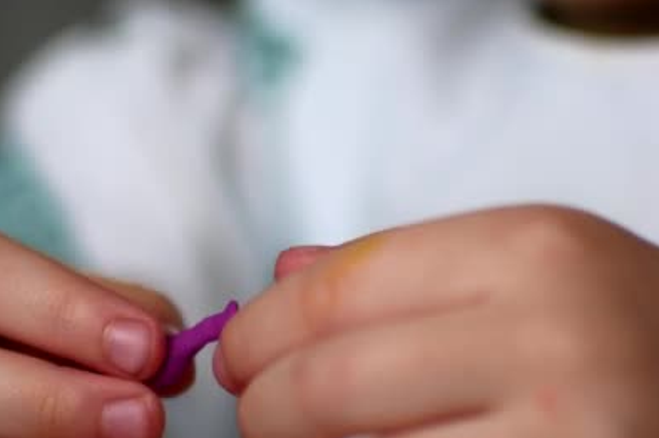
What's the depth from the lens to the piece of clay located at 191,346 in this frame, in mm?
293 millimeters
